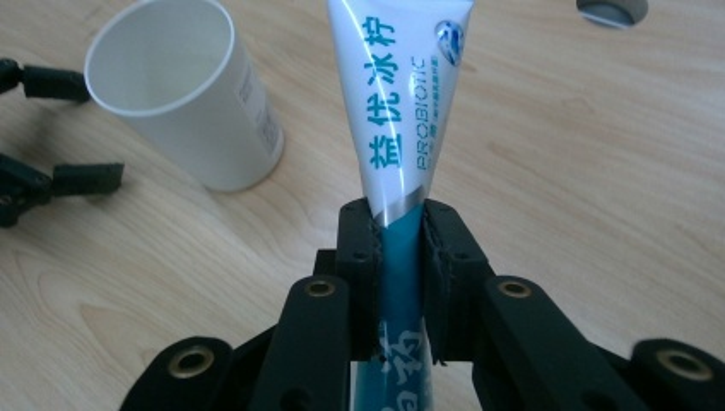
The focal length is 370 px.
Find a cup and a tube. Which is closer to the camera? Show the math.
Cup: at (183, 101), depth ≈ 16.5 cm
Tube: at (402, 95), depth ≈ 9.0 cm
Compare the depths: 9.0 < 16.5
Answer: tube
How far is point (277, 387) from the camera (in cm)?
4.8
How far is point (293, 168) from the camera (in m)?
0.26
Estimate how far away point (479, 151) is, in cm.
24.8
